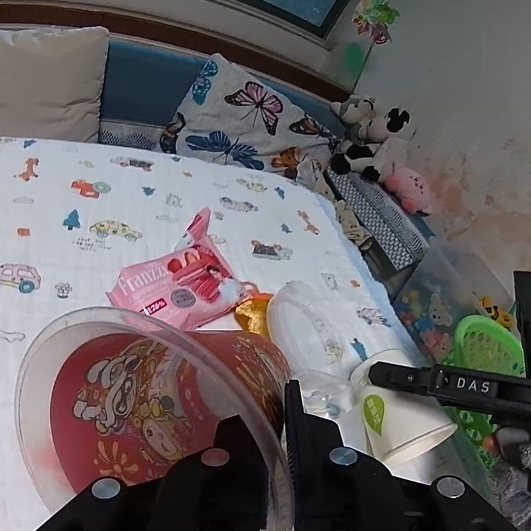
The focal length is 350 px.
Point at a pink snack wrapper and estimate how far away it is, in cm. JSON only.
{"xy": [182, 285], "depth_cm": 26.0}
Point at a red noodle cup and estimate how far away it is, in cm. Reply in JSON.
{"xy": [154, 410], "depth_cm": 13.7}
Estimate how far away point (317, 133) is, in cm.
118.6
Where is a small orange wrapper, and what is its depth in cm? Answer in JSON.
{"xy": [253, 314], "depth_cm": 29.0}
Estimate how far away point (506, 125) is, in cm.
90.6
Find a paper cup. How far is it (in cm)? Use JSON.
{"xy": [398, 421], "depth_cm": 22.9}
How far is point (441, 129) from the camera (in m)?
1.136
